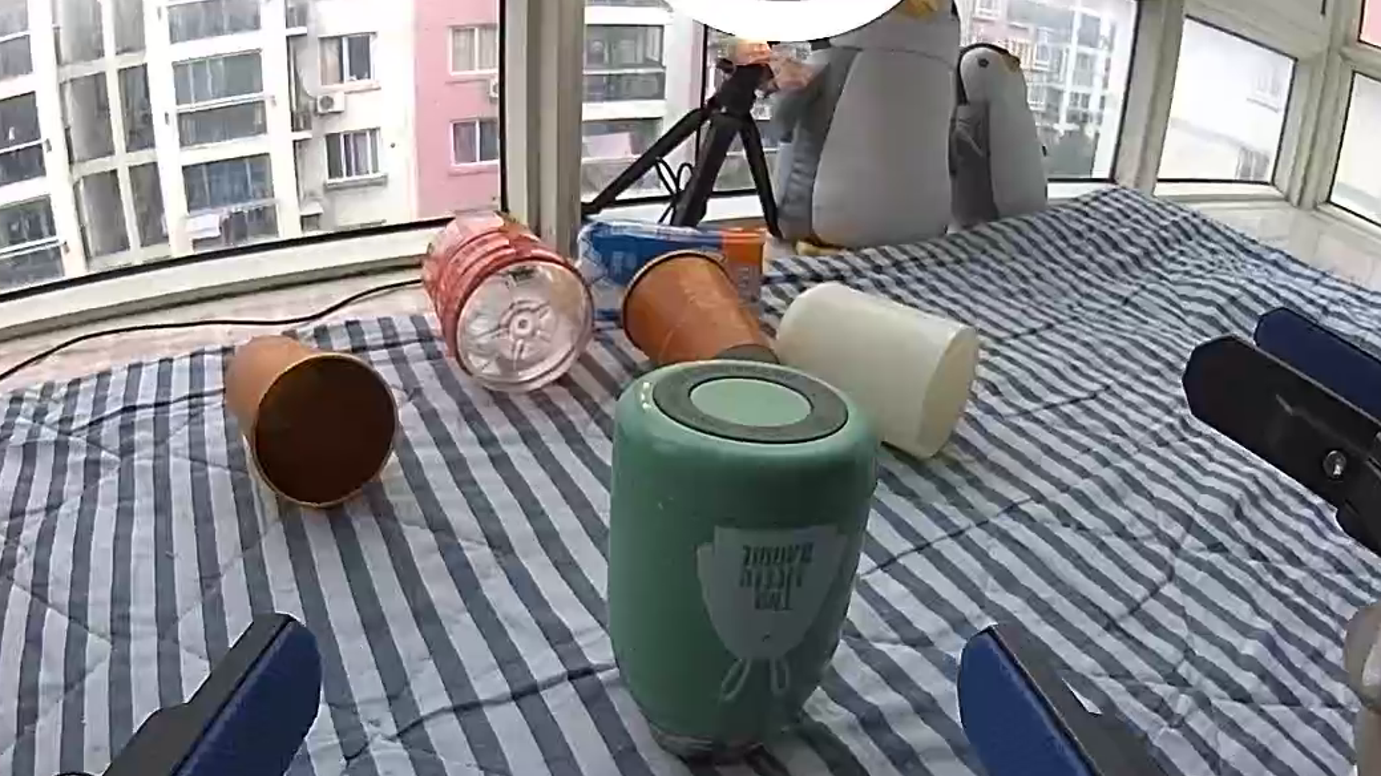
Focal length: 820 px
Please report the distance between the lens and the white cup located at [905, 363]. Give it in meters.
0.396 meters.
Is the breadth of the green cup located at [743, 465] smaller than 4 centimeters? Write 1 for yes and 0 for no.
0
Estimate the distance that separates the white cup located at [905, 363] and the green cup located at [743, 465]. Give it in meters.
0.224 meters.
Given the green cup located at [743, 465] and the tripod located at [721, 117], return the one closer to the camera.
The green cup.
